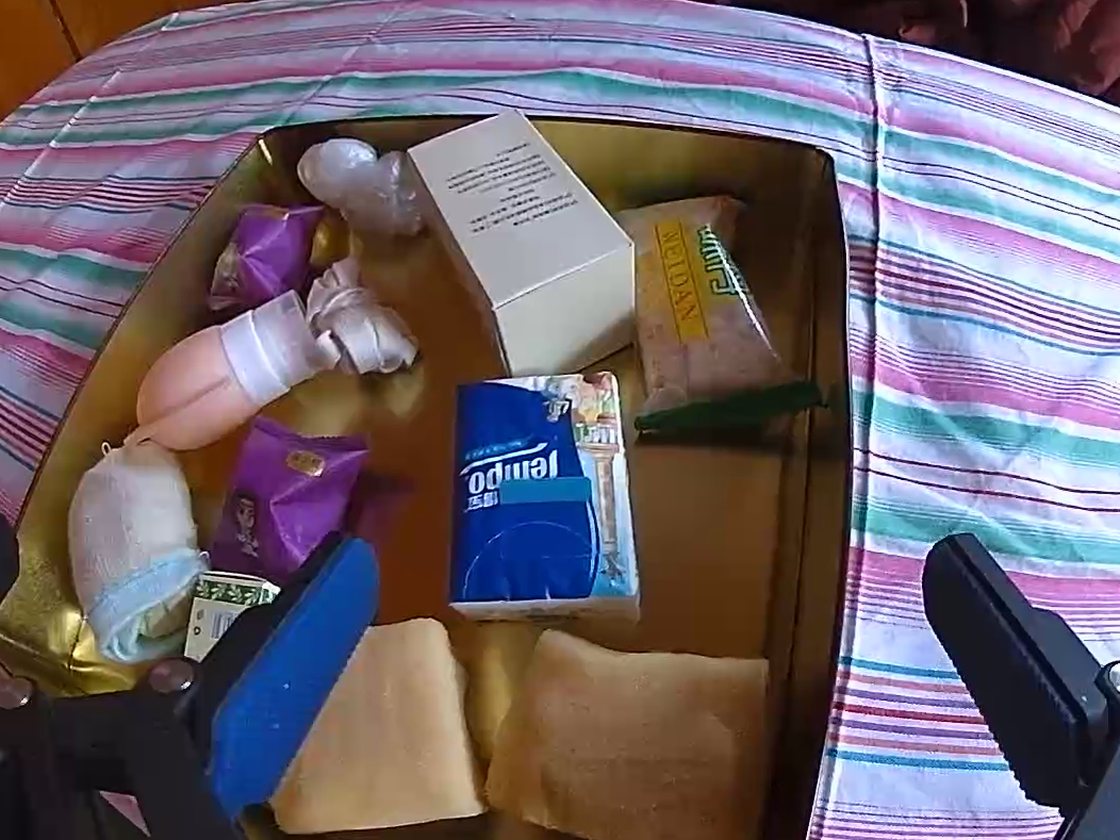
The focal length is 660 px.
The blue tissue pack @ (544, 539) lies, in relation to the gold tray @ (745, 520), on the left side of it in the image.
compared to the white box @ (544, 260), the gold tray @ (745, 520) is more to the right in this shot.
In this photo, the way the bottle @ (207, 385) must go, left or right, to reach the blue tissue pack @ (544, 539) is right.
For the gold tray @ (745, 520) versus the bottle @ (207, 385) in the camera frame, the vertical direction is down.
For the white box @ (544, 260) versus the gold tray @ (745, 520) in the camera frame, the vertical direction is up.
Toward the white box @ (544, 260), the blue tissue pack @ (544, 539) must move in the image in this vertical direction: up.
